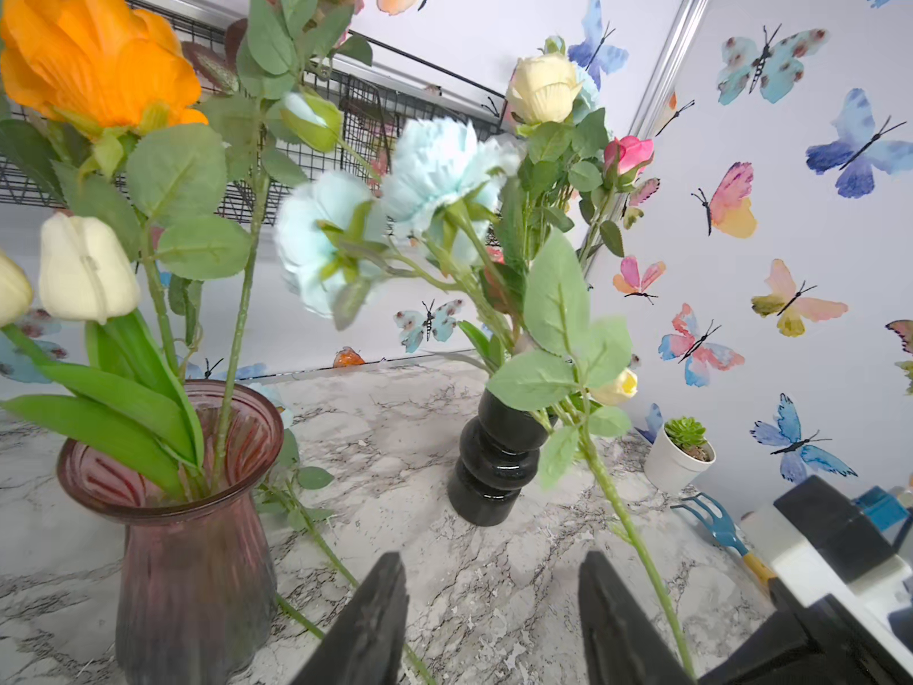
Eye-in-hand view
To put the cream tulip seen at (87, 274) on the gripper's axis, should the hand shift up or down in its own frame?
up
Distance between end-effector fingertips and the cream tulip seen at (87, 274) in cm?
~19.8cm
